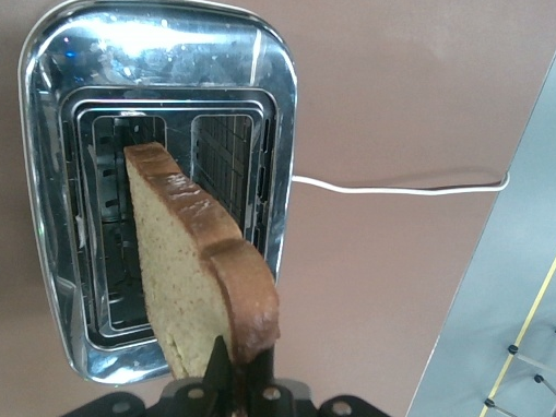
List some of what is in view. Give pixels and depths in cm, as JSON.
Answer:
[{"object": "bread", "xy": [186, 262], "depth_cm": 16.5}]

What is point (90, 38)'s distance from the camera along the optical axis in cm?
20.1

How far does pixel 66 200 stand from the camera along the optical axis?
22.8cm

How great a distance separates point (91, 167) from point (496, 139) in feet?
2.000

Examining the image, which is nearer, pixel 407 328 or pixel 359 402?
pixel 359 402

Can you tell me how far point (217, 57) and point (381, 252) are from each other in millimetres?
474

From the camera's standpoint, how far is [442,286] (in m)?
0.746

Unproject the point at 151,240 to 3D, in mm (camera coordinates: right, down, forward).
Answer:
(-63, 16, 210)

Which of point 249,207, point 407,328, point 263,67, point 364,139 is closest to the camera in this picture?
point 263,67

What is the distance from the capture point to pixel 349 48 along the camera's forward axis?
47.2 centimetres

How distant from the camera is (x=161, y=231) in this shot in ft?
0.623

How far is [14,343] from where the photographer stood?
1.437ft

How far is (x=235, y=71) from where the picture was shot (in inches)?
9.32

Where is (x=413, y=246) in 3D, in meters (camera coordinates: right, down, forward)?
(0.213, 0.059, 0.665)

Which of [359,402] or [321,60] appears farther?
[321,60]

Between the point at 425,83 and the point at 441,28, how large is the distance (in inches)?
2.60

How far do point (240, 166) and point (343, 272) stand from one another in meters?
0.377

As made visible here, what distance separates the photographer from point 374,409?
0.109 meters
